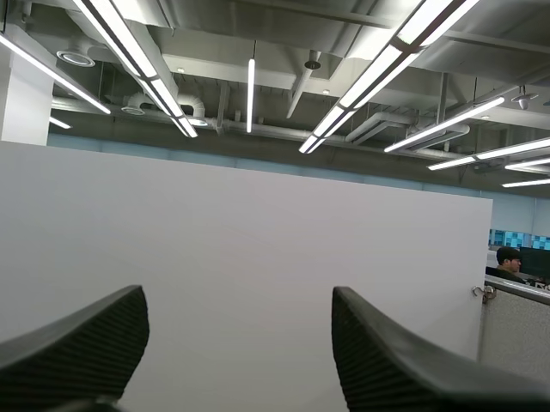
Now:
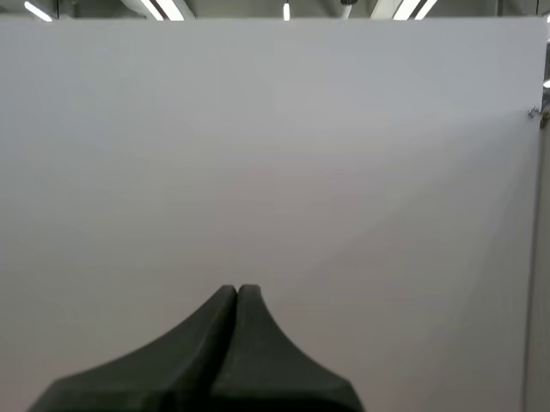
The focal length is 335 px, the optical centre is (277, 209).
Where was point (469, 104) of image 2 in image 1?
[417, 277]
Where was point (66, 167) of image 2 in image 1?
out of view
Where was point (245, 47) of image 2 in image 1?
[182, 196]
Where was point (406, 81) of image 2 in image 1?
[355, 248]
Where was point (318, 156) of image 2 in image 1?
[255, 323]
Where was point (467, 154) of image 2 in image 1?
[411, 329]
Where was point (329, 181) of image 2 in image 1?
[266, 351]
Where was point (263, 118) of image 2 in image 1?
[196, 277]
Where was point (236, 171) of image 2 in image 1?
[160, 334]
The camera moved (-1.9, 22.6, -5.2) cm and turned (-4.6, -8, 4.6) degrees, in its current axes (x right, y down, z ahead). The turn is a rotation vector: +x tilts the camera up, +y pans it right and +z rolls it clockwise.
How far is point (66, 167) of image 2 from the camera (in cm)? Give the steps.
Match in image 1: out of view, so can't triangulate
Estimated depth ≈ 60.0 cm
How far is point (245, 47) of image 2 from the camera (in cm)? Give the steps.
Match in image 1: (182, 196)
Lens distortion: small
Without the rotation = (182, 196) rotated by (4.6, 8, -4.6) degrees = (229, 175)
Disparity in y = 175 - 47 = 128 px
Pixels from centre = 175 - 209 = -34 px
Depth = (focal length · move down - pixels from centre · move ahead) / disparity = (335 · 22.6 - (-34) · (-5.2)) / 128 = (7571 - 176.8) / 128 = 7394.2 / 128 = 57.8 cm
